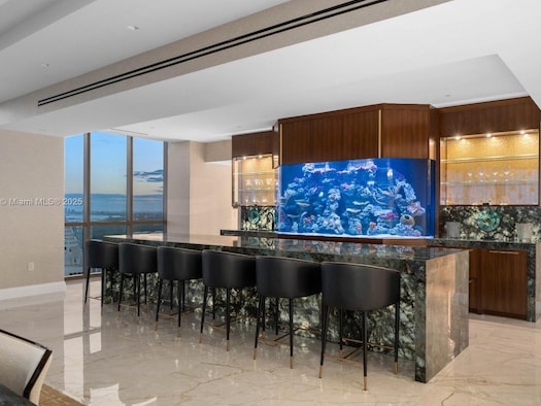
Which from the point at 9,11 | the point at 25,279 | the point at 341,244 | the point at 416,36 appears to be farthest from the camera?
the point at 25,279

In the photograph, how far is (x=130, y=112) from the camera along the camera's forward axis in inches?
224

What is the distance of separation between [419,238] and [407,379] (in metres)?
2.82

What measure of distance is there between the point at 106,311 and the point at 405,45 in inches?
185

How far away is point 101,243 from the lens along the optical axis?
5823 millimetres

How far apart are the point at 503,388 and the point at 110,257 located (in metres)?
4.50

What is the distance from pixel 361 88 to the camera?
5.35 meters

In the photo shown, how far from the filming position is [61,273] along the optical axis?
749cm

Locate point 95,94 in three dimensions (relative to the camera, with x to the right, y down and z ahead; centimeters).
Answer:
(-191, -119, 496)

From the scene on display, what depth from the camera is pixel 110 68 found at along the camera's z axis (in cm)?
469

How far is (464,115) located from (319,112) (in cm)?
204

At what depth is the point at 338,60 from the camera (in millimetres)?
3603

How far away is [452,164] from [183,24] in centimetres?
433

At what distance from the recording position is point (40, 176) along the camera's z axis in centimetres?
724

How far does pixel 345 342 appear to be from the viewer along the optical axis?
4229 millimetres

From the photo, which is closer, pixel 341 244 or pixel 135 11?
pixel 135 11

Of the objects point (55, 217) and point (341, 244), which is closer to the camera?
point (341, 244)

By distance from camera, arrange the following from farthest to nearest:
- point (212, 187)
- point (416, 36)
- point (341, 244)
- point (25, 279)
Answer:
1. point (212, 187)
2. point (25, 279)
3. point (341, 244)
4. point (416, 36)

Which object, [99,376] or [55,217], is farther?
[55,217]

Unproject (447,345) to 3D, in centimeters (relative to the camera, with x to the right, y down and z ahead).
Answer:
(152, 122, 383)

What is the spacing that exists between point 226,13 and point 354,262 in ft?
7.22

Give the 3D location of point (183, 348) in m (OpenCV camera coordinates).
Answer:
(-0.81, 1.37, 4.25)

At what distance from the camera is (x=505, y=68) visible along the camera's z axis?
448cm
